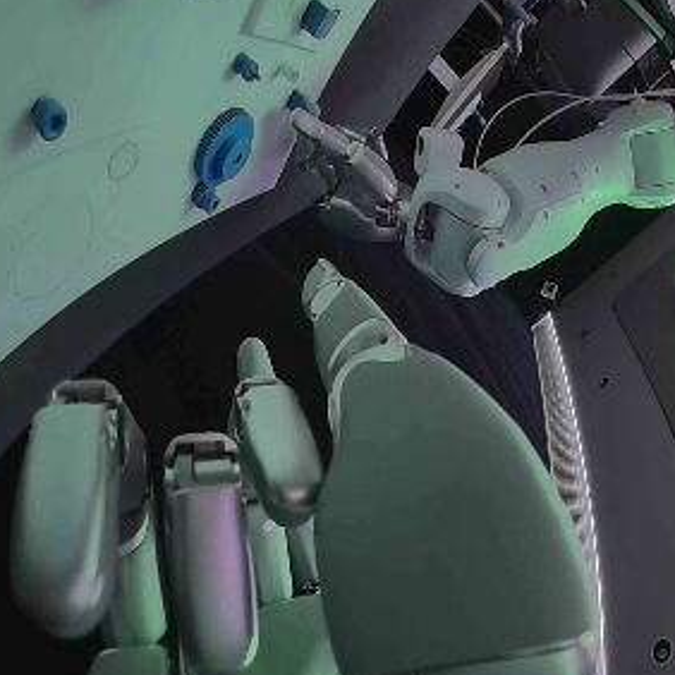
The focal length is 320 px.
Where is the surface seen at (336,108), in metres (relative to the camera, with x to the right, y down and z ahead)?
(-0.002, -0.257, 0.418)

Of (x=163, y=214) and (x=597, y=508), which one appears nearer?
(x=163, y=214)

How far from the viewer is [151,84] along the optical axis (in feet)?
0.491

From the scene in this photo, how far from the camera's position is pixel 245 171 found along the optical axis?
326 millimetres

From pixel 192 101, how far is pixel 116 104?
0.222ft

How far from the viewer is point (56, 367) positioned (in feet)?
0.704

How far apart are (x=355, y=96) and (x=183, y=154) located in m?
0.311

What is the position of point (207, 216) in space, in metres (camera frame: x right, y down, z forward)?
(-0.135, -0.104, 0.317)

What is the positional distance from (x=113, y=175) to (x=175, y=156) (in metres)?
0.056

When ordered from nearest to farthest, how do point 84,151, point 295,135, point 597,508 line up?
1. point 84,151
2. point 295,135
3. point 597,508

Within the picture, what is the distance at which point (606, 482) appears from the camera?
3.862 feet

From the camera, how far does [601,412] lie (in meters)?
1.447

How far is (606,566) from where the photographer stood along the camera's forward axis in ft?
3.057

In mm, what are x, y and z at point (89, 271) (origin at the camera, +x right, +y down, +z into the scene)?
(-181, -46, 197)

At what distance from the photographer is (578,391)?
1.692m

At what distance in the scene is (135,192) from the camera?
19.9 centimetres

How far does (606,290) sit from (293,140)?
8.767 feet

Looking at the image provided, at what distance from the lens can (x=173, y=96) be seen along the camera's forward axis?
0.174m

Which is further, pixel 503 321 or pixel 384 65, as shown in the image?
pixel 503 321

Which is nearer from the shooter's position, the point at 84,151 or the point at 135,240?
the point at 84,151

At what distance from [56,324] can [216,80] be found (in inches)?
7.25

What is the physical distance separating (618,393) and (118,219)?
2174mm

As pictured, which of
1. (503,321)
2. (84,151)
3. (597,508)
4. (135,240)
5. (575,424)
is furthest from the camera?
(503,321)
